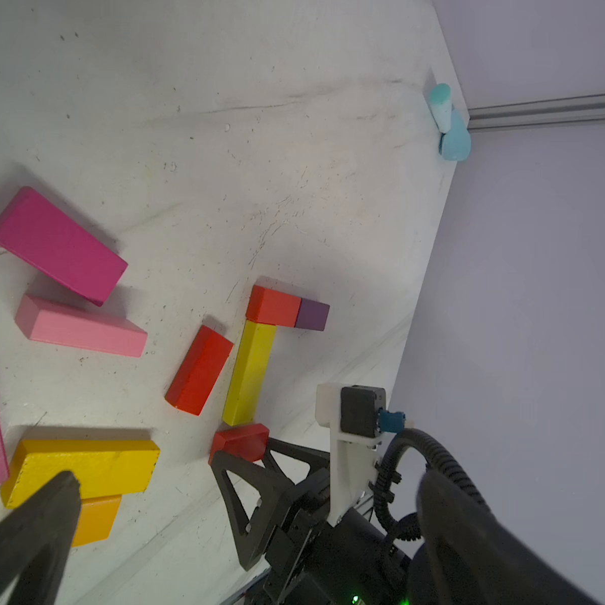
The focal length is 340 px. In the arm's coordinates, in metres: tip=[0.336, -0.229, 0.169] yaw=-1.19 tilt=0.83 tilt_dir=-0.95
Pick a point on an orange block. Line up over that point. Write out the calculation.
Orange block: pixel (95, 518)
Going straight down, the gripper lands at: (81, 353)
Gap right in the picture ≈ -0.001 m
Gap up in the picture ≈ -0.115 m
Picture right, in the arm's axes = (cos(yaw), sin(yaw)) = (cos(-1.19), sin(-1.19)) = (0.372, -0.928)
Picture up, in the arm's axes = (-sin(yaw), cos(yaw)) = (0.928, 0.372)
Move = gap right · picture right + gap up · picture up = -0.001 · (0.372, -0.928) + (-0.115) · (0.928, 0.372) = (-0.107, -0.042) m
New position = tip + move = (0.336, -0.229) + (-0.107, -0.042) = (0.229, -0.271) m
Distance to move = √((-0.107)² + (-0.042)²) = 0.115 m
Lined up before the move (within 0.02 m)? 0.115 ≥ 0.02, so no
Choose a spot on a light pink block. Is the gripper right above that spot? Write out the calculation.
Light pink block: pixel (82, 327)
Going straight down, the gripper lands at: (81, 353)
Gap right in the picture ≈ 0.003 m
Gap up in the picture ≈ 0.012 m
Picture right, in the arm's axes = (cos(yaw), sin(yaw)) = (cos(-1.19), sin(-1.19)) = (0.372, -0.928)
Picture up, in the arm's axes = (-sin(yaw), cos(yaw)) = (0.928, 0.372)
Move = gap right · picture right + gap up · picture up = 0.003 · (0.372, -0.928) + 0.012 · (0.928, 0.372) = (0.012, 0.002) m
New position = tip + move = (0.336, -0.229) + (0.012, 0.002) = (0.348, -0.227) m
Distance to move = √(0.012² + 0.002²) = 0.012 m
Lined up (within 0.02 m)? 0.012 < 0.02, so yes
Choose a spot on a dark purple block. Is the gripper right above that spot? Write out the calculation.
Dark purple block: pixel (313, 314)
Going straight down, the gripper lands at: (81, 353)
Gap right in the picture ≈ 0.236 m
Gap up in the picture ≈ -0.044 m, after correcting for the viewing angle (in raw pixels, the point is above the landing spot)
Picture right, in the arm's axes = (cos(yaw), sin(yaw)) = (cos(-1.19), sin(-1.19)) = (0.372, -0.928)
Picture up, in the arm's axes = (-sin(yaw), cos(yaw)) = (0.928, 0.372)
Move = gap right · picture right + gap up · picture up = 0.236 · (0.372, -0.928) + (-0.044) · (0.928, 0.372) = (0.047, -0.235) m
New position = tip + move = (0.336, -0.229) + (0.047, -0.235) = (0.383, -0.464) m
Distance to move = √(0.047² + (-0.235)²) = 0.240 m
Lined up (within 0.02 m)? 0.240 ≥ 0.02, so no
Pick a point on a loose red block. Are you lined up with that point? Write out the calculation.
Loose red block: pixel (201, 370)
Going straight down, the gripper lands at: (81, 353)
Gap right in the picture ≈ 0.088 m
Gap up in the picture ≈ -0.049 m
Picture right, in the arm's axes = (cos(yaw), sin(yaw)) = (cos(-1.19), sin(-1.19)) = (0.372, -0.928)
Picture up, in the arm's axes = (-sin(yaw), cos(yaw)) = (0.928, 0.372)
Move = gap right · picture right + gap up · picture up = 0.088 · (0.372, -0.928) + (-0.049) · (0.928, 0.372) = (-0.013, -0.100) m
New position = tip + move = (0.336, -0.229) + (-0.013, -0.100) = (0.323, -0.329) m
Distance to move = √((-0.013)² + (-0.100)²) = 0.101 m
Lined up (within 0.02 m)? 0.101 ≥ 0.02, so no
